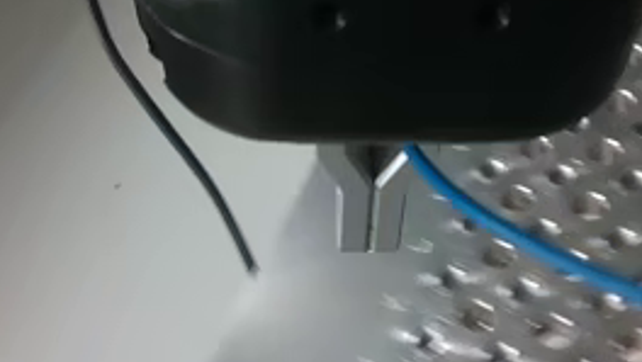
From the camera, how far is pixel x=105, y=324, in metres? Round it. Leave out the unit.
1.08
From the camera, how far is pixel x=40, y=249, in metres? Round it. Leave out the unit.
1.26
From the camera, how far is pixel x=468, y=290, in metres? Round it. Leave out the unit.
0.20
